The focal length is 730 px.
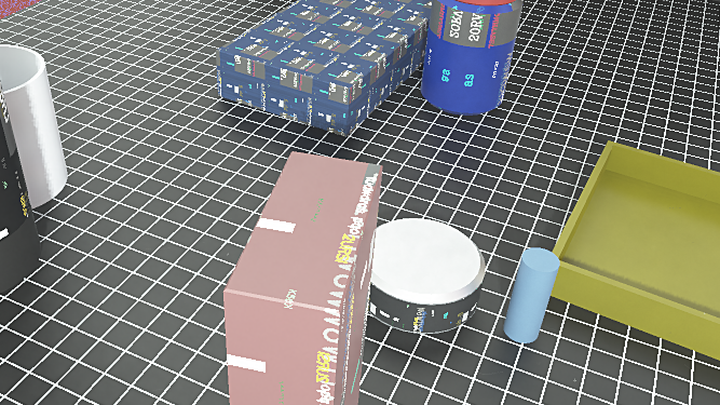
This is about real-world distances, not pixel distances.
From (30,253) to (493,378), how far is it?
32.1cm

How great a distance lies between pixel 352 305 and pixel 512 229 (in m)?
0.319

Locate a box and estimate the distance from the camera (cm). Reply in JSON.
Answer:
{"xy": [302, 313], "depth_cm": 24.4}

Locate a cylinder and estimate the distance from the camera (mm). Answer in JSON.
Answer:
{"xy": [530, 294], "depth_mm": 454}

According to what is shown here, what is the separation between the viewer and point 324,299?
9.61 inches

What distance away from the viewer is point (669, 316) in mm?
480

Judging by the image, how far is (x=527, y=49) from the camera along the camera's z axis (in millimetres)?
846

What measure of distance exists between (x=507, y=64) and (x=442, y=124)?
8.4 centimetres

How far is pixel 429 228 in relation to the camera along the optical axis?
51.1 cm

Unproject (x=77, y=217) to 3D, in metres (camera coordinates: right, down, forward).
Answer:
(-0.218, 0.012, 0.547)

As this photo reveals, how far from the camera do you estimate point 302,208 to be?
28.3cm

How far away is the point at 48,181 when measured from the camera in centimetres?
55.3

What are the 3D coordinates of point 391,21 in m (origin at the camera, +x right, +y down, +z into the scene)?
(0.033, -0.190, 0.762)

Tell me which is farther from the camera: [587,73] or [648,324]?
[587,73]

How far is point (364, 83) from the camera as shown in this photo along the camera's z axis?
0.663 meters

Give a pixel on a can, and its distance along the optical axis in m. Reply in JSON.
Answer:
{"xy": [424, 277], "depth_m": 0.470}

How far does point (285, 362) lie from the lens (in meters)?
0.260

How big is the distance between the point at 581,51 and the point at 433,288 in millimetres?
496
